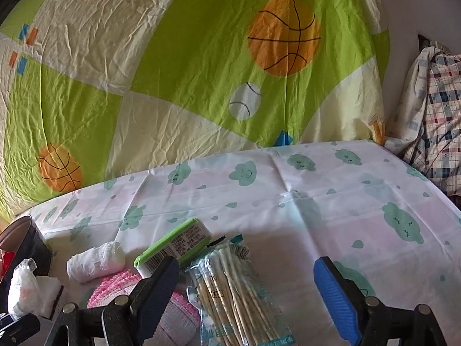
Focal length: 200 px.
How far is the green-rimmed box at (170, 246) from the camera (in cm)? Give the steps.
Real size ≈ 3.0 cm
Opposite edges: (163, 236), (185, 266)
Size in pixels = √((185 − 163)² + (266 − 236)²) = 37 px
Depth = focal length × real size ÷ size in pixels = 200 × 3.0 ÷ 37 = 16.2 cm
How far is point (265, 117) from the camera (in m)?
0.35
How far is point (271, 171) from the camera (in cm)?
31.1
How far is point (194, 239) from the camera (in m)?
0.16
